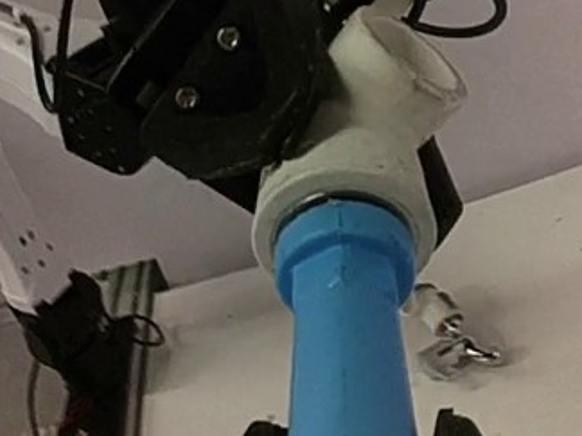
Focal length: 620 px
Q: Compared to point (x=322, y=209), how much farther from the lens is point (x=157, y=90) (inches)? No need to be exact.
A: 3
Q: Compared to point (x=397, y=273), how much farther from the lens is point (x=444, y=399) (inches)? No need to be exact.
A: 16
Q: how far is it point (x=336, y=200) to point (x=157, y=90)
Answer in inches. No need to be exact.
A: 4
